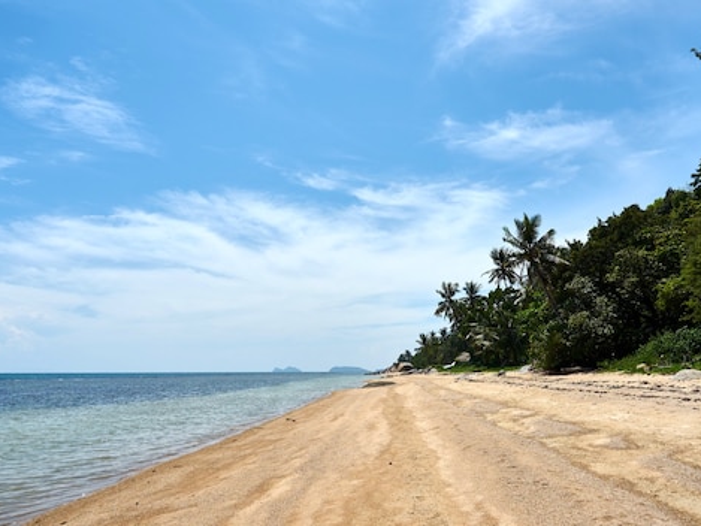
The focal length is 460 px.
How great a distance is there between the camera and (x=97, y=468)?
15092 millimetres

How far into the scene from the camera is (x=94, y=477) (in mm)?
13848

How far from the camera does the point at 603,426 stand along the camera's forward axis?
10510 millimetres

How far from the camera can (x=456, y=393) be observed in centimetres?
2685

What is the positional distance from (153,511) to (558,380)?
2617 centimetres

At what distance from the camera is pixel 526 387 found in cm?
2442

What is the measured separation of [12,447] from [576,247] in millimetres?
44566

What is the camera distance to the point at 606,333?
34210mm

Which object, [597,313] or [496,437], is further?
[597,313]

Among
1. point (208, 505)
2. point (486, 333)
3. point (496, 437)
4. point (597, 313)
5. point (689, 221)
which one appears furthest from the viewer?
point (486, 333)

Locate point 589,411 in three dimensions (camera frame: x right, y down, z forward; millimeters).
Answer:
(6915, 4293, 13047)

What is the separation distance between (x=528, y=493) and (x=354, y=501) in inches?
103

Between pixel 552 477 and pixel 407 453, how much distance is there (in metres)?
4.03

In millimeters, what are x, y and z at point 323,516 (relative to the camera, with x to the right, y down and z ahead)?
(-379, 3691, 6751)

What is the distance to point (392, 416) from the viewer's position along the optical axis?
1911 cm

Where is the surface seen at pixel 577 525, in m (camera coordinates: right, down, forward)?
(2.59, 2.99, 5.16)

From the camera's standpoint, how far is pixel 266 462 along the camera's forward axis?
1254 centimetres

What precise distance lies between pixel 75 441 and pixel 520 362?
48.7 metres

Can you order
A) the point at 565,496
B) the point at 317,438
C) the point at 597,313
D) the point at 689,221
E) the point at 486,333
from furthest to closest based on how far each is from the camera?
1. the point at 486,333
2. the point at 597,313
3. the point at 689,221
4. the point at 317,438
5. the point at 565,496

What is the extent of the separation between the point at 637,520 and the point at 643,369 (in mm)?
25321

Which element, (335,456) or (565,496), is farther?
(335,456)

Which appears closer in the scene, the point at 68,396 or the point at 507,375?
the point at 507,375

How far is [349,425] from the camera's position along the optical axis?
18.4 metres
